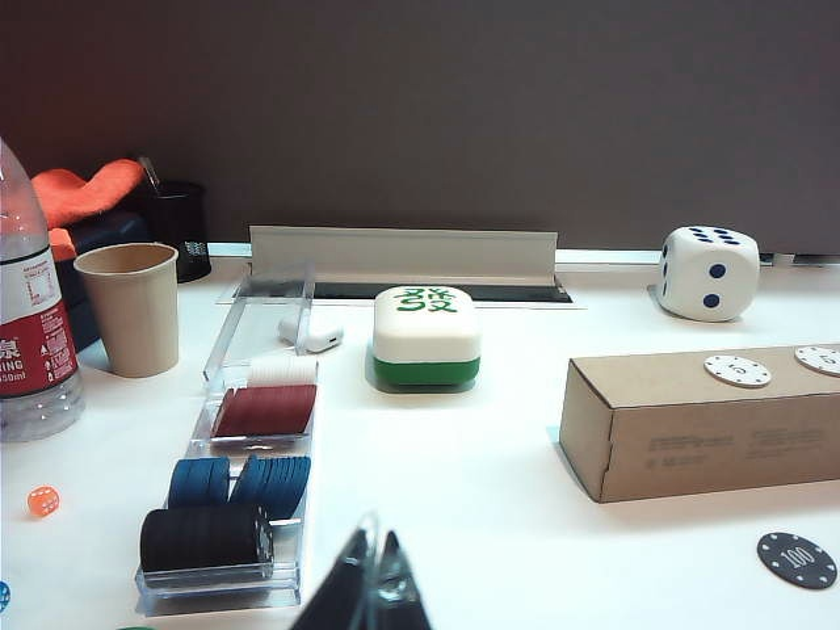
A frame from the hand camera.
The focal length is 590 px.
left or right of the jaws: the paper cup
left
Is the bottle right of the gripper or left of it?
left
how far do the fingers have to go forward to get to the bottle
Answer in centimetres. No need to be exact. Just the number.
26
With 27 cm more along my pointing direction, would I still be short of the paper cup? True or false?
true
